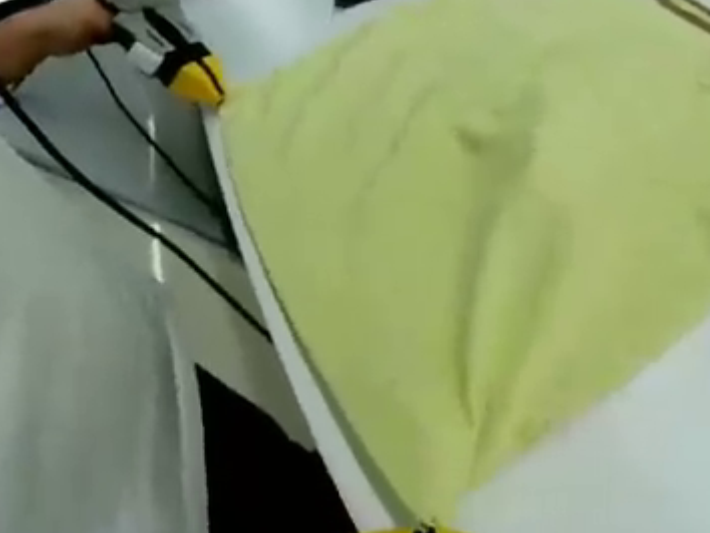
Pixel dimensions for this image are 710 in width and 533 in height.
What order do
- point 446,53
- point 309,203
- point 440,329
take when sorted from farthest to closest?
point 446,53 → point 309,203 → point 440,329

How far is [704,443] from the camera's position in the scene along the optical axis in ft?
0.309

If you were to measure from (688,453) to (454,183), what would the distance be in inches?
5.89

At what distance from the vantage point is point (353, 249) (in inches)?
7.48

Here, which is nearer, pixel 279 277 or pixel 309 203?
pixel 279 277

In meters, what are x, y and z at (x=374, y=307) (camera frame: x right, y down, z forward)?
(0.008, 0.016, 0.168)

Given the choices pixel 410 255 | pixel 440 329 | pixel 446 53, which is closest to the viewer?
pixel 440 329

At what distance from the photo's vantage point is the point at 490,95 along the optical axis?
0.224m

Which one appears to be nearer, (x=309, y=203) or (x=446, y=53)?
(x=309, y=203)

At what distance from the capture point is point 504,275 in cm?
15.4

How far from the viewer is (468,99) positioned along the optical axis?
0.228 meters

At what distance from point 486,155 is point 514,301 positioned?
0.084 m

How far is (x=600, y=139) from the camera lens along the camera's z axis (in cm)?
17.8

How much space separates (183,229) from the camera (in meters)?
0.331

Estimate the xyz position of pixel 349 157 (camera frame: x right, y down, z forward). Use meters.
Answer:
(-0.004, -0.061, 0.231)

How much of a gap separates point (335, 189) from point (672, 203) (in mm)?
162

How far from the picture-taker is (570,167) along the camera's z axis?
17.4cm

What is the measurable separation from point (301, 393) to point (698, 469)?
14.7 cm

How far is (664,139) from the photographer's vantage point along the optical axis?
0.544ft

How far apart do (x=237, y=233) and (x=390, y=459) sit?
0.496ft

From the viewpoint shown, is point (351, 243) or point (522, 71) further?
point (522, 71)

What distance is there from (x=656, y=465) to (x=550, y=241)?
0.094 meters

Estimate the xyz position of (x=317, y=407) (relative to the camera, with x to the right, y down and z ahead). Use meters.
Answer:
(-0.015, 0.052, 0.153)
